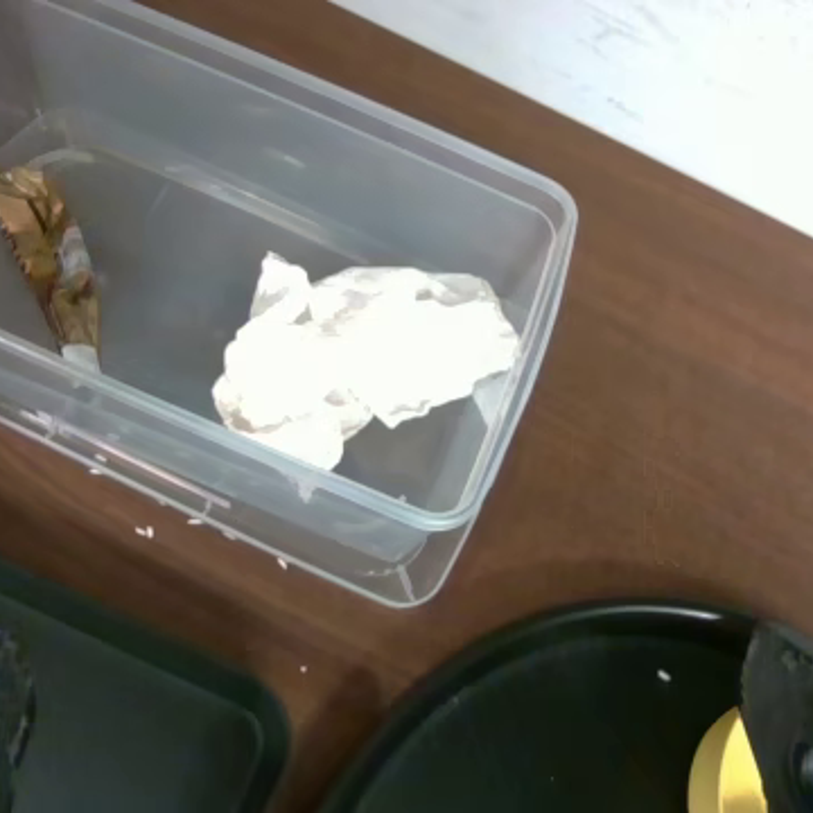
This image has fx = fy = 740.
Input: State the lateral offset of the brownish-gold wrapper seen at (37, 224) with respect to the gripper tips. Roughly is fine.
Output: Left 0.19 metres
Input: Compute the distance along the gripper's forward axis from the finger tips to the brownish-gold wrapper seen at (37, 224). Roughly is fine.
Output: Around 0.32 metres
